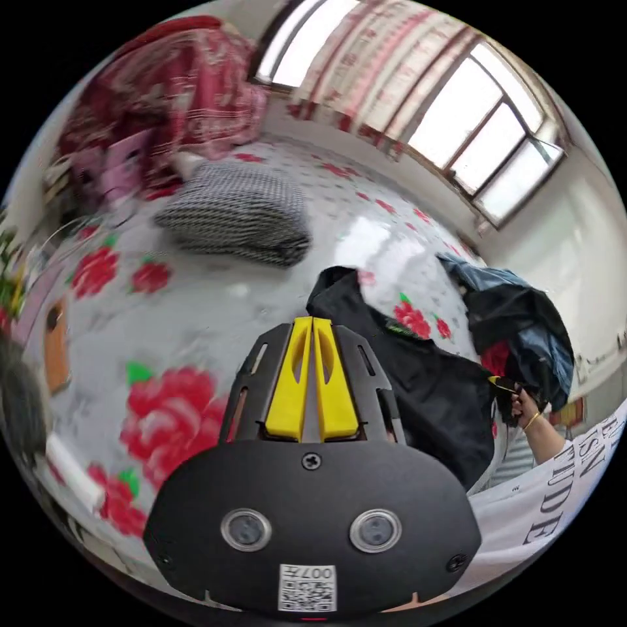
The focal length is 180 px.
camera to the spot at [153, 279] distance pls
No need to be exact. 10 inches
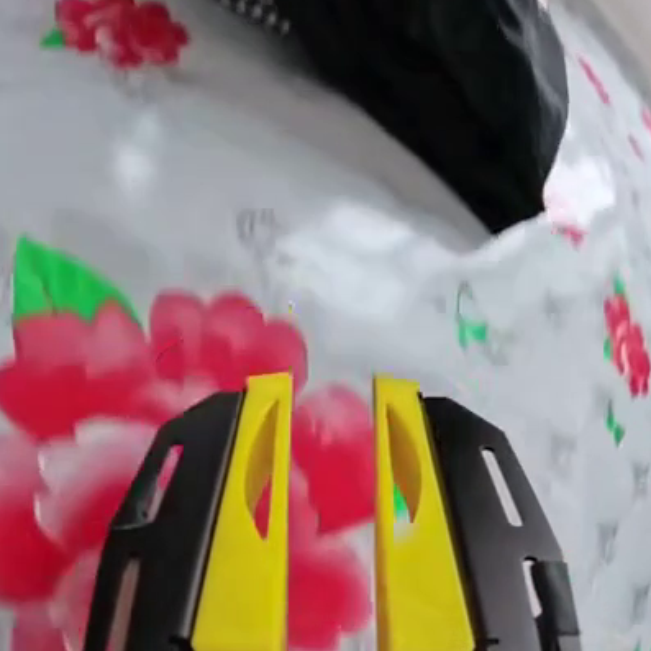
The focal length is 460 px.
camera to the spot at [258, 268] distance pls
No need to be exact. 9 inches
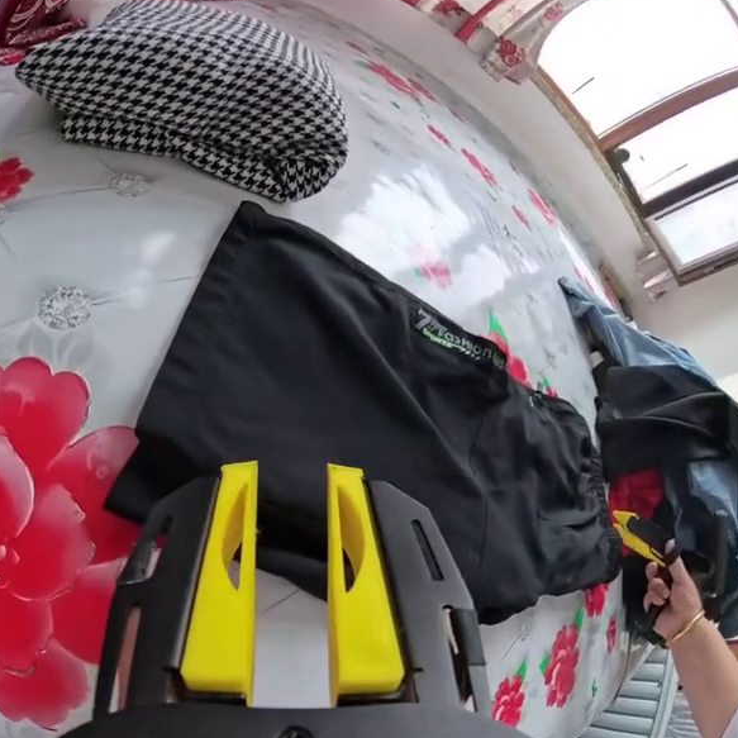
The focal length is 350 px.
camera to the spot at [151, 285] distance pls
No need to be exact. 9 inches
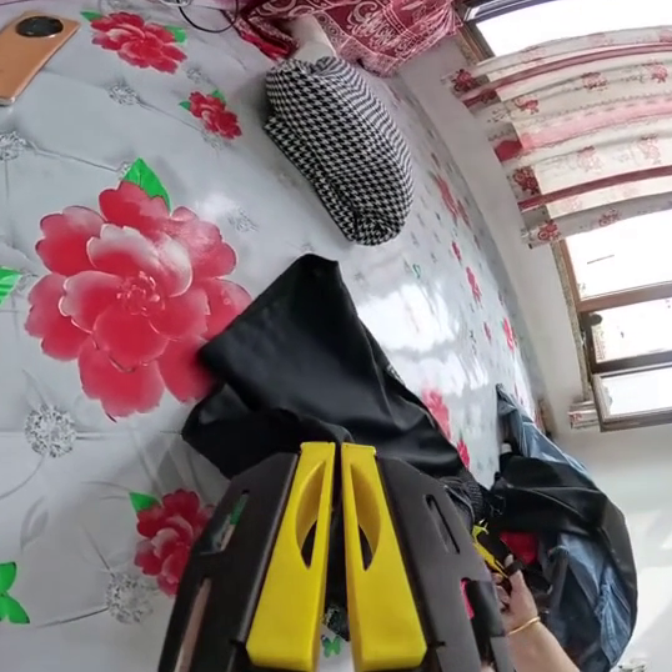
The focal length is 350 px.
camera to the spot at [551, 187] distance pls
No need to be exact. 59 inches
